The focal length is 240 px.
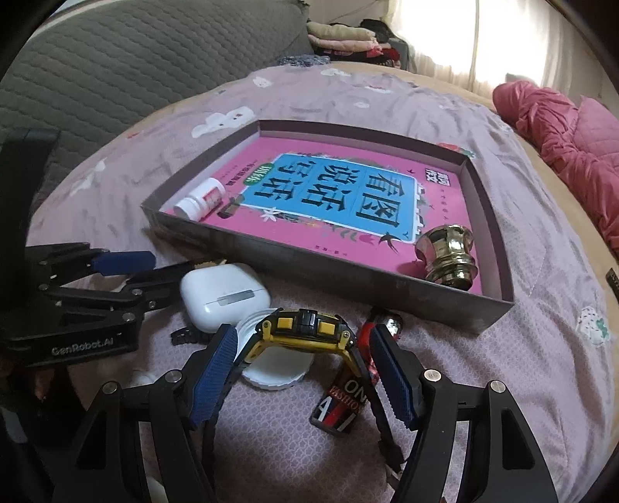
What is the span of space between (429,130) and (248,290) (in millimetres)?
434

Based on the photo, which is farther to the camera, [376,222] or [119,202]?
[119,202]

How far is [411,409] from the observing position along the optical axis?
0.203ft

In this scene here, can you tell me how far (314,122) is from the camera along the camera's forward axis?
0.287m

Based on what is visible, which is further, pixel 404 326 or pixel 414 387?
pixel 404 326

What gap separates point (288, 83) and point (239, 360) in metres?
0.767

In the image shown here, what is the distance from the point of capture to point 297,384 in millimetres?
127

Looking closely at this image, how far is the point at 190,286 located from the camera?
0.446ft

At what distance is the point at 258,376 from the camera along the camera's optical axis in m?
0.124

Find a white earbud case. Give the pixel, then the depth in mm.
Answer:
(222,293), 141 mm

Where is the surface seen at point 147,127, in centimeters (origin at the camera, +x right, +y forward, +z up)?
(-38.4, 41.7, 33.6)

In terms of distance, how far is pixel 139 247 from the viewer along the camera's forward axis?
192 millimetres

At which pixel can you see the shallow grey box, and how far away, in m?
(309, 263), 0.142 m

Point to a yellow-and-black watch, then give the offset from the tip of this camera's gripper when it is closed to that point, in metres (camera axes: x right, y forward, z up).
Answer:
(305, 332), offset (-0.001, -0.029, 0.008)

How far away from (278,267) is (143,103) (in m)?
0.810

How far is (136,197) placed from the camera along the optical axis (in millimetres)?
248

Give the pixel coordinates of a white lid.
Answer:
(279, 371)

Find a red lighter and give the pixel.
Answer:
(344,398)

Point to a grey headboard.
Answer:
(115, 58)

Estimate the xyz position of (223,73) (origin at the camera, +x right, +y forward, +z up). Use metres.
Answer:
(-0.356, 0.746, 0.835)

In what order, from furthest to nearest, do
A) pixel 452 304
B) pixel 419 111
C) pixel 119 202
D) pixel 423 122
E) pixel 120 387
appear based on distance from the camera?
pixel 419 111
pixel 423 122
pixel 119 202
pixel 452 304
pixel 120 387

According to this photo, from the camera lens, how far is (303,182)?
0.763 ft

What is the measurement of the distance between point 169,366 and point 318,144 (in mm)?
307
